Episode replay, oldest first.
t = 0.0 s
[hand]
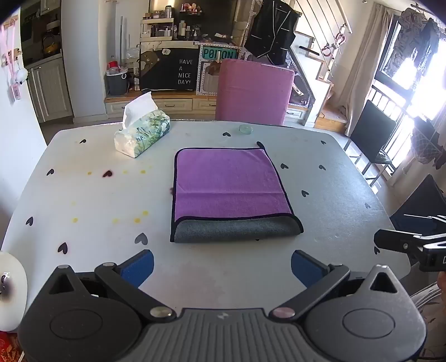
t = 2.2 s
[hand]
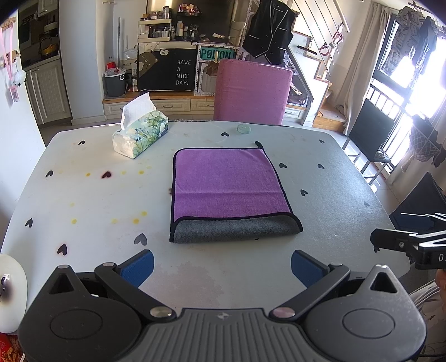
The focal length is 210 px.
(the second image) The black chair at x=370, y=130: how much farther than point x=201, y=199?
93.6 cm.
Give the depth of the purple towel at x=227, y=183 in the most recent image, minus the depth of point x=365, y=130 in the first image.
-95.1 cm.
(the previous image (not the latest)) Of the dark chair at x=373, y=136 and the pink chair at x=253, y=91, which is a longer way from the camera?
The pink chair.
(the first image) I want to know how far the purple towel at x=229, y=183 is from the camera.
52.8 cm.
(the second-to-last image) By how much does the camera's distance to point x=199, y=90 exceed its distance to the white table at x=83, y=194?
149.7 cm.
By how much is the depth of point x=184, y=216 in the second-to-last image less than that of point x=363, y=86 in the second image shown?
158.8 cm.
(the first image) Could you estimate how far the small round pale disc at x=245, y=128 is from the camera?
70.2 cm.
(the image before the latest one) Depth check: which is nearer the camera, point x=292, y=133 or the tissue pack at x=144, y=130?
The tissue pack at x=144, y=130.
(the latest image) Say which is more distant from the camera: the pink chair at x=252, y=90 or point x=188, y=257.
The pink chair at x=252, y=90.
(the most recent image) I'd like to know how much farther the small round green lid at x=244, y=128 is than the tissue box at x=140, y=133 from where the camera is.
17.9 cm.
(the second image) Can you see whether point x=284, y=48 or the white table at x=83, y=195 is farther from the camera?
Point x=284, y=48.
